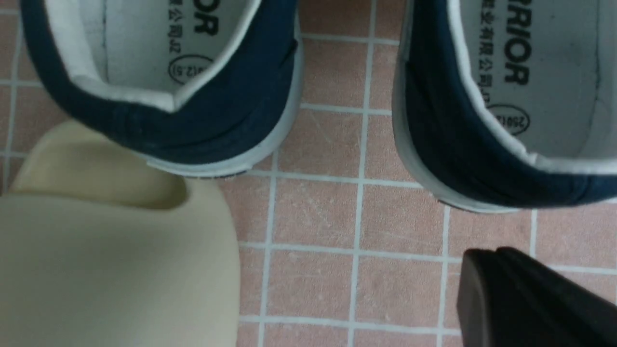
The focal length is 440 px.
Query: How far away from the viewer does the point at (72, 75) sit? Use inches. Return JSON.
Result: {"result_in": 3.9}
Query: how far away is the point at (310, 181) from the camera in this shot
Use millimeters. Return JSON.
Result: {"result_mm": 240}
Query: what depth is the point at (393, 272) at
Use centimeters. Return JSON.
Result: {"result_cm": 23.8}
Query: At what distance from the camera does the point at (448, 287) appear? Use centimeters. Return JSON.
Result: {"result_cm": 23.8}
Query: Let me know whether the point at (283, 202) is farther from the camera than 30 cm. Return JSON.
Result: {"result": false}
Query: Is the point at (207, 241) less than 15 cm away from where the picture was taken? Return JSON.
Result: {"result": false}
